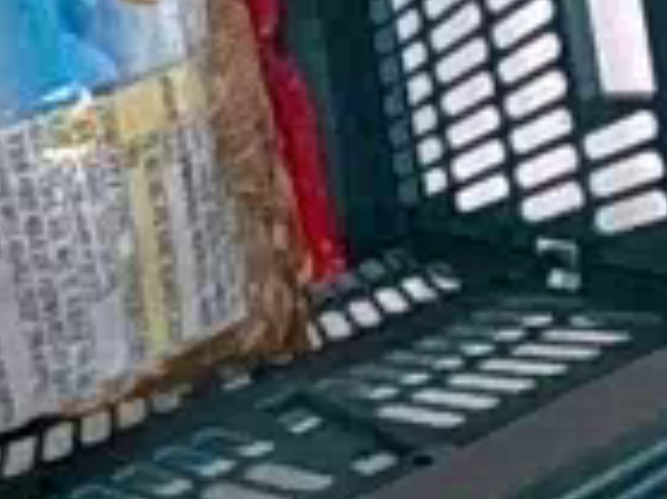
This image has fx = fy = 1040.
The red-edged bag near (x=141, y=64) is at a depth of 28.8 centimetres.
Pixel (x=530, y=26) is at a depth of 31.6 centimetres.
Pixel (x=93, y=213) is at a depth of 28.8 centimetres.
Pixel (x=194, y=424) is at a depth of 30.4 centimetres.
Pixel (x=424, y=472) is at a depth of 24.4 centimetres.
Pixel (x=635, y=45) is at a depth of 28.4 centimetres.
